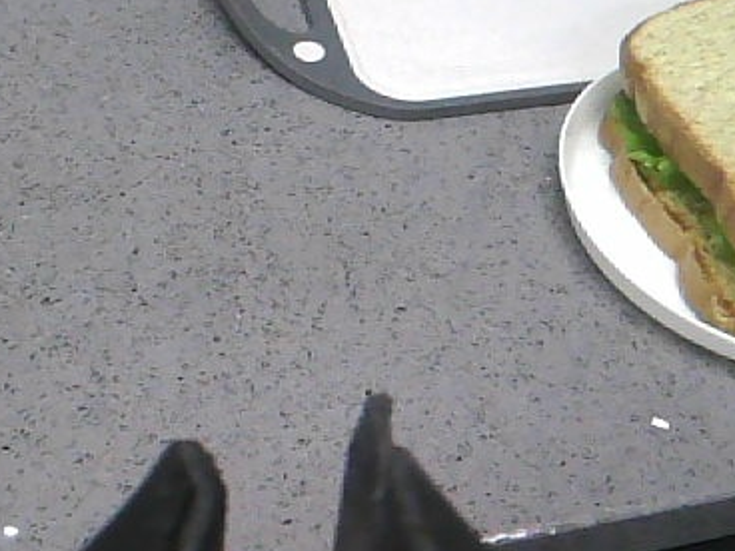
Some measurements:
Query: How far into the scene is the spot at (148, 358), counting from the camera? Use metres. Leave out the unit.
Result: 0.355
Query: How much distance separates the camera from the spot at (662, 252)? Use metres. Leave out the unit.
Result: 0.411
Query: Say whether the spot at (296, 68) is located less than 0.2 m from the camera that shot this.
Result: No.
